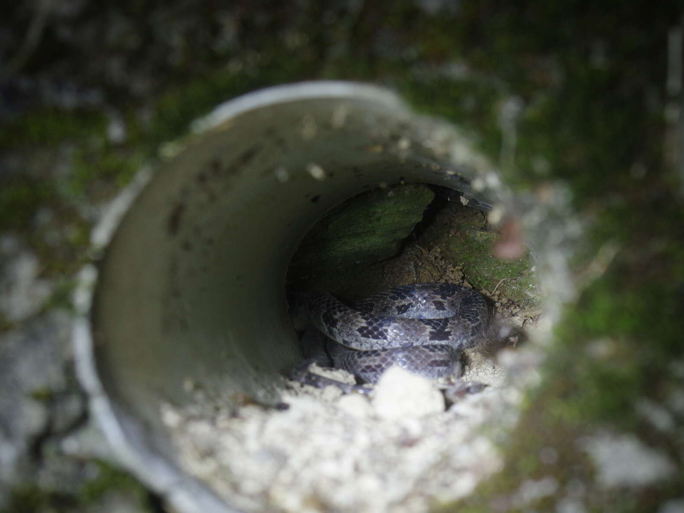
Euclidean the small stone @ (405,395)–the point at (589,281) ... 0.070 m.
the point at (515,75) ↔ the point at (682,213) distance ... 0.034 m.
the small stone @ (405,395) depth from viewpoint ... 0.153 m.
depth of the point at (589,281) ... 0.093 m.
